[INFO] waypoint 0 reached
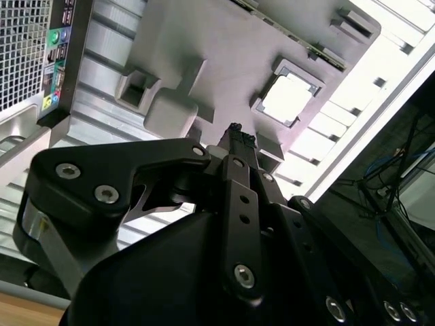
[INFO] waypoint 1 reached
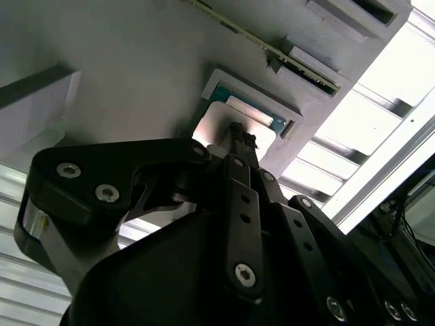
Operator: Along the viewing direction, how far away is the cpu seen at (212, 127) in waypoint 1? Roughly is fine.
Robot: The camera is 0.16 m from the cpu seen at (212, 127) in waypoint 1.
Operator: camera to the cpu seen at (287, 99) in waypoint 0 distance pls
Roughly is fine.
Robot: About 0.29 m.
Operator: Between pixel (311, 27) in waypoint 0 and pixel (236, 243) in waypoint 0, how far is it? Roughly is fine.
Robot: It's about 0.27 m.
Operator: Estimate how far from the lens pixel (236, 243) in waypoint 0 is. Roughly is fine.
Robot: Approximately 0.07 m.
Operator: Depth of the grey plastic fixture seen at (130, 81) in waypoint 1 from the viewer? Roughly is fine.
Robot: Its depth is about 0.16 m.
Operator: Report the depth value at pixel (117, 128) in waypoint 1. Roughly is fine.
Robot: It's 0.17 m away.
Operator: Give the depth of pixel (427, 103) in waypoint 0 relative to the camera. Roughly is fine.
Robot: Close to 1.14 m.
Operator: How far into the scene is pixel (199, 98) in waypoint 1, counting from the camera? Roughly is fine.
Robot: It's roughly 0.16 m from the lens.
